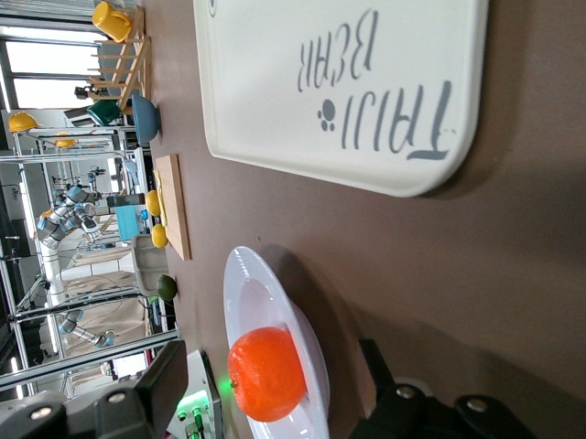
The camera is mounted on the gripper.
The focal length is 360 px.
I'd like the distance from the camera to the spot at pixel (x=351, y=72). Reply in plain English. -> It's roughly 19.1 cm from the lens.
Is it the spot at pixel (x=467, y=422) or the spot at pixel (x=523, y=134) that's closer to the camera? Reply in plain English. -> The spot at pixel (x=467, y=422).
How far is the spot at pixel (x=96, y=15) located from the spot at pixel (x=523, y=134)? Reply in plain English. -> Roughly 110.1 cm in a straight line.
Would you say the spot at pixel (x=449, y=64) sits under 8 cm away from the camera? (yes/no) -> no
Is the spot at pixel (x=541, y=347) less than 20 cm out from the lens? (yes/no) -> yes
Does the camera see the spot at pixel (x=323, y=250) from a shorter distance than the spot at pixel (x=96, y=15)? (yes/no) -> yes
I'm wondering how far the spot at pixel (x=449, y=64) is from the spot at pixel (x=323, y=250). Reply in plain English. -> About 14.7 cm.
